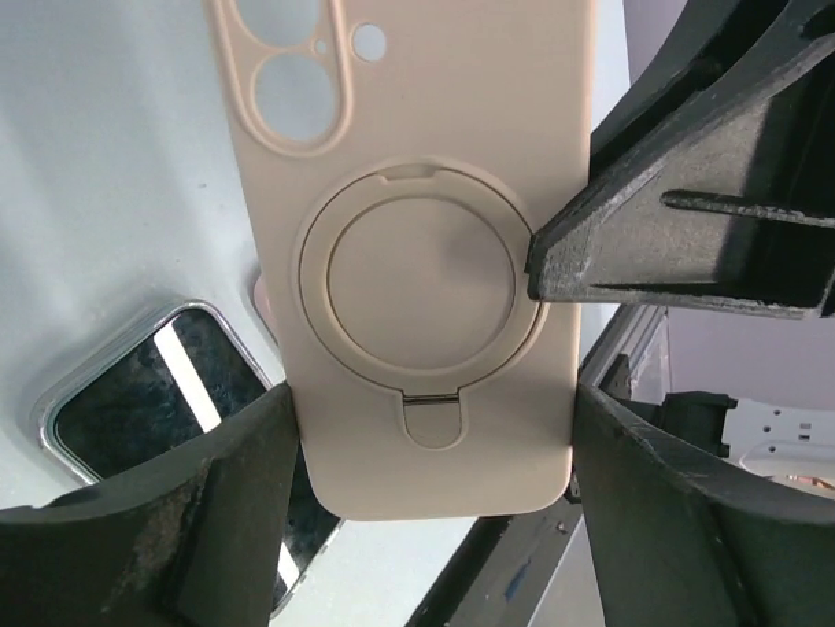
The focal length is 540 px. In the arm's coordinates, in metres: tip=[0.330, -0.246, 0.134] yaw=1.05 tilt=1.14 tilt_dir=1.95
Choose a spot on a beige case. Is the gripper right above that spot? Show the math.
Beige case: pixel (431, 376)
Going straight down, the gripper lands at: (436, 397)
Error right in the picture ≈ -0.016 m
Error up in the picture ≈ 0.009 m
Picture right, in the arm's axes = (cos(yaw), sin(yaw)) = (cos(1.05), sin(1.05)) = (0.498, 0.867)
Picture up, in the arm's axes = (-sin(yaw), cos(yaw)) = (-0.867, 0.498)
Move = error right * picture right + error up * picture up = -0.016 * (0.498, 0.867) + 0.009 * (-0.867, 0.498) = (-0.016, -0.009) m
New position = tip + move = (0.330, -0.246) + (-0.016, -0.009) = (0.314, -0.255) m
Length of the move = sqrt((-0.016)^2 + (-0.009)^2) = 0.018 m
Lined up (within 0.02 m)? 0.018 < 0.02, so yes
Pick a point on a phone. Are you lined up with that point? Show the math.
Phone: pixel (156, 391)
Going straight down, the gripper lands at: (436, 397)
Error right in the picture ≈ -0.023 m
Error up in the picture ≈ -0.008 m
Picture right, in the arm's axes = (cos(yaw), sin(yaw)) = (cos(1.05), sin(1.05)) = (0.498, 0.867)
Picture up, in the arm's axes = (-sin(yaw), cos(yaw)) = (-0.867, 0.498)
Move = error right * picture right + error up * picture up = -0.023 * (0.498, 0.867) + (-0.008) * (-0.867, 0.498) = (-0.005, -0.024) m
New position = tip + move = (0.330, -0.246) + (-0.005, -0.024) = (0.325, -0.270) m
Length of the move = sqrt((-0.005)^2 + (-0.024)^2) = 0.025 m
Lined up (within 0.02 m)? 0.025 >= 0.02, so no
